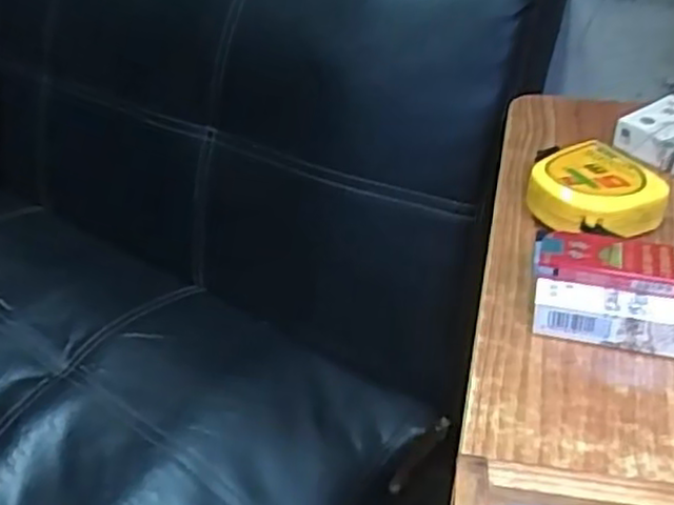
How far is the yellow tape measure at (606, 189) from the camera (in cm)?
44.1
